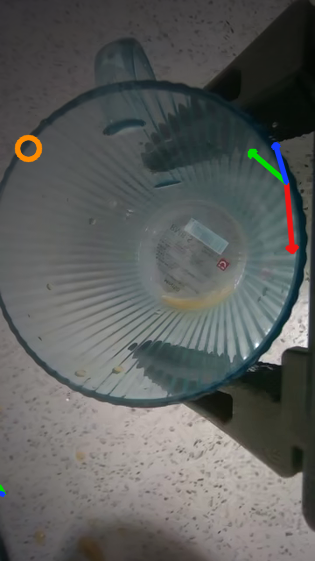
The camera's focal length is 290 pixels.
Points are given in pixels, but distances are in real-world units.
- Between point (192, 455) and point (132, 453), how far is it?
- 4.6 cm.
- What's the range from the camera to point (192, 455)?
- 20.7 cm.
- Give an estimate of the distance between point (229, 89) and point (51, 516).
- 31.4 cm.
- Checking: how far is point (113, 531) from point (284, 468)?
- 22.9 cm.
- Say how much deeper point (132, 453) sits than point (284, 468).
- 15.3 cm.
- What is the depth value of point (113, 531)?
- 22.1 cm.
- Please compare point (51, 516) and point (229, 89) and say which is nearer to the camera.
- Point (229, 89).
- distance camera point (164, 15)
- 21.4 cm.
